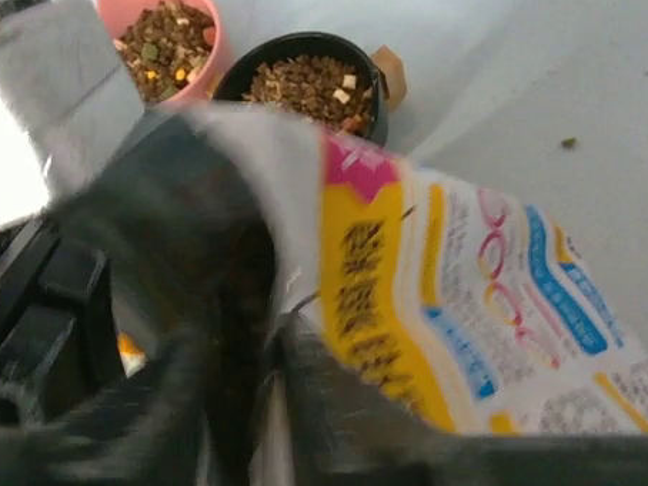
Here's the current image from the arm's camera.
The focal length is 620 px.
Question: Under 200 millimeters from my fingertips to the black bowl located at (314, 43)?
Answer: No

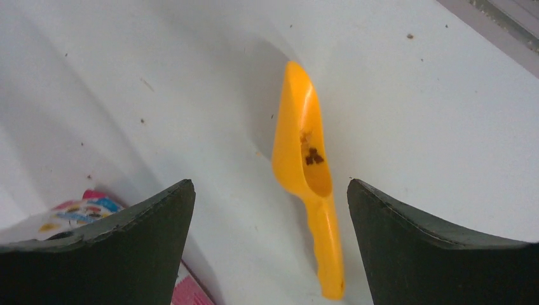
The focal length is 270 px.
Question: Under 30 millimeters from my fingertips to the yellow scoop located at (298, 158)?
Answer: No

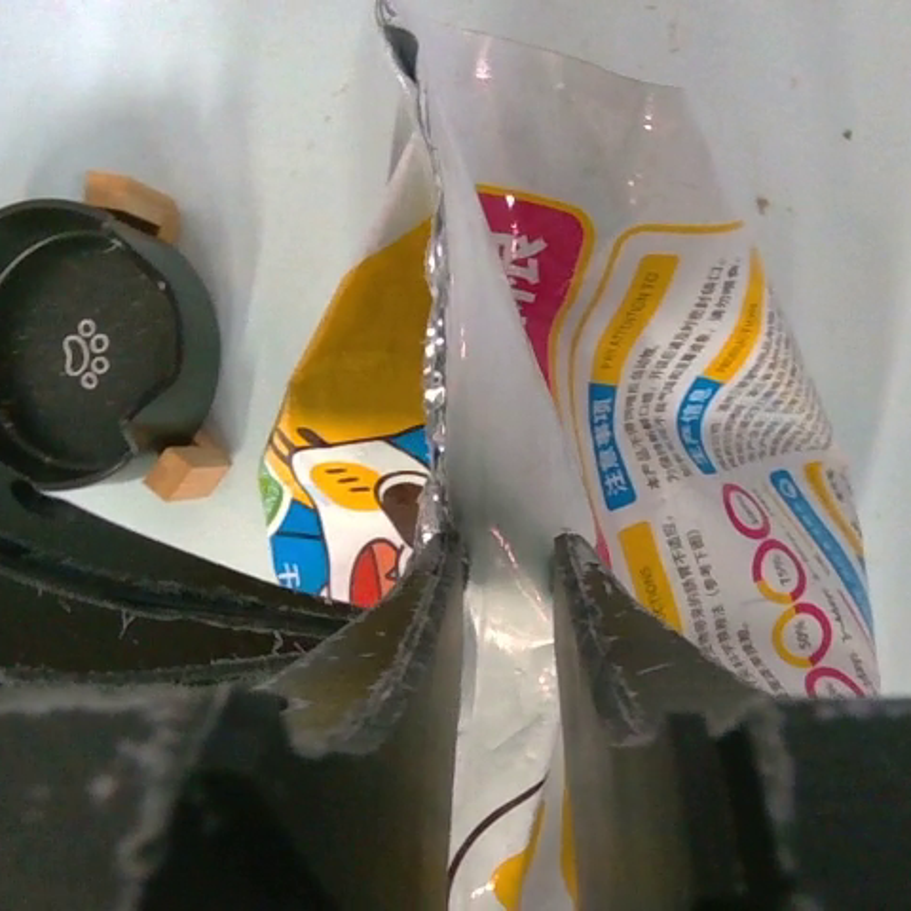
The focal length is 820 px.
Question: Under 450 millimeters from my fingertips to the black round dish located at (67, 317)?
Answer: Yes

